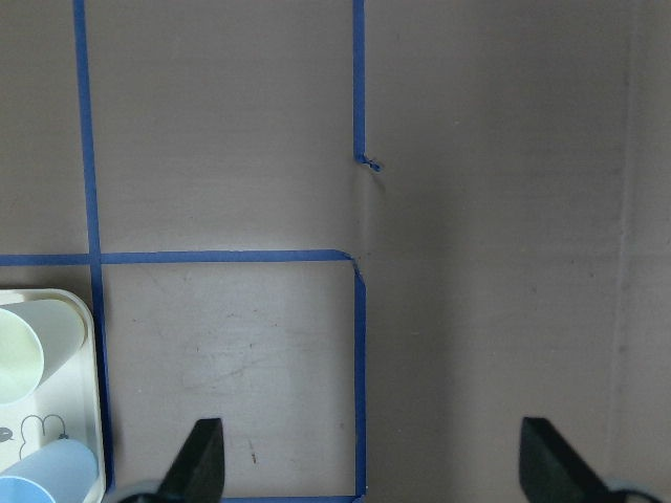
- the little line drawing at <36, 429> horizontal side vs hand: left
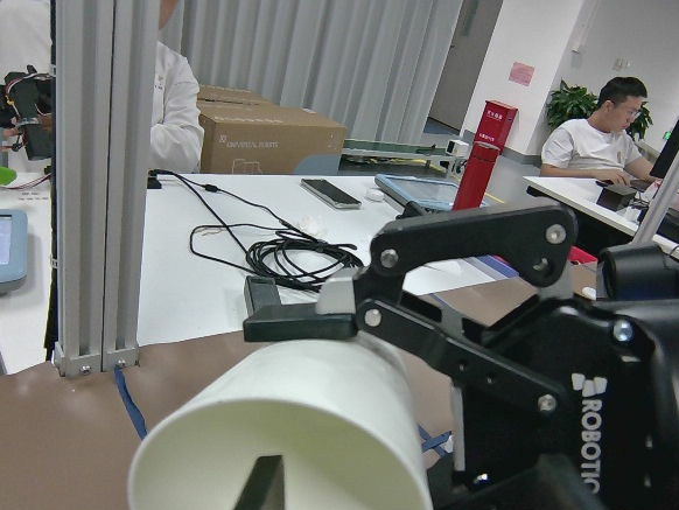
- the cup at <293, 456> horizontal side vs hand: left
